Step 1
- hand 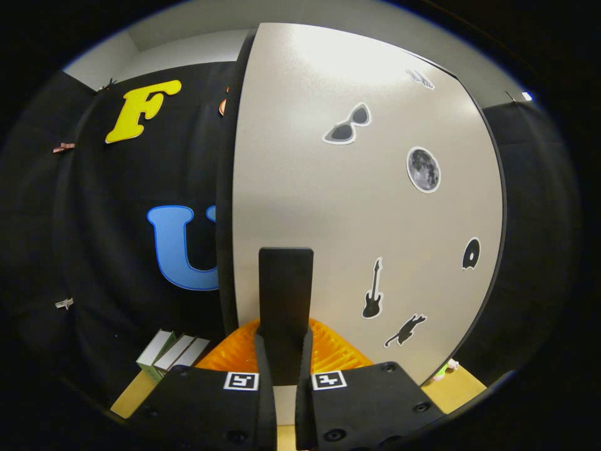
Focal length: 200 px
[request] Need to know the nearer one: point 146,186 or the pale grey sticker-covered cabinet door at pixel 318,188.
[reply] pale grey sticker-covered cabinet door at pixel 318,188
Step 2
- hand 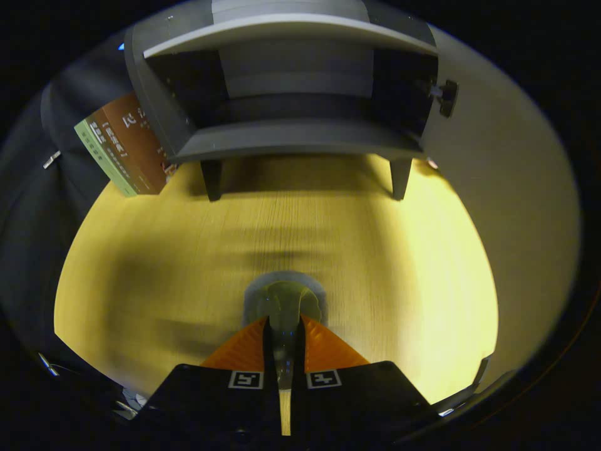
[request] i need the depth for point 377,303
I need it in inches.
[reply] 8.3
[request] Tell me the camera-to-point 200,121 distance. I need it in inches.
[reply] 10.7
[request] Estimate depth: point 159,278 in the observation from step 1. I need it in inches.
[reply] 23.1
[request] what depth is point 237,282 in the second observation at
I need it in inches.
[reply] 9.2
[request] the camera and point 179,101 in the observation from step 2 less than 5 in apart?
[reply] no
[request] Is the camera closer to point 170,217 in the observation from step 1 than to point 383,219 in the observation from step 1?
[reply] no
